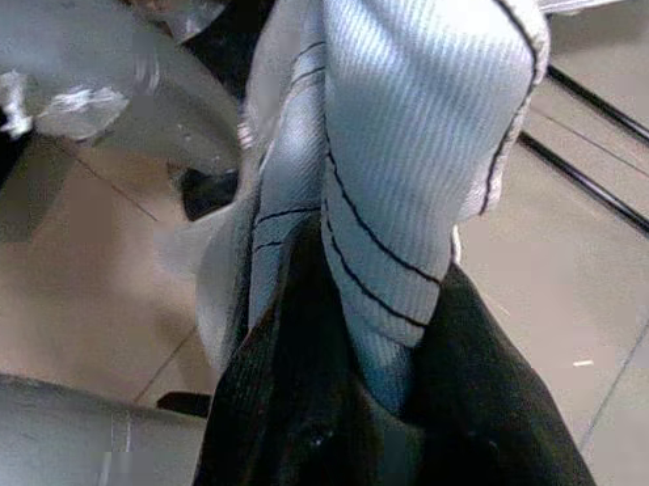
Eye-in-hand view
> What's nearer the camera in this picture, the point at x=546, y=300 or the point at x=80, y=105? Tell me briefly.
The point at x=80, y=105 is nearer.
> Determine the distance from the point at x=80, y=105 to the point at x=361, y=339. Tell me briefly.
Just about 34.3 cm.
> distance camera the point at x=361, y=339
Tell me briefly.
Approximately 6.2 cm.
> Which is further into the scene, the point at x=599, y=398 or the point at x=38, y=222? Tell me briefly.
The point at x=38, y=222.
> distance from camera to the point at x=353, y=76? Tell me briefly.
That's 6.0 cm.
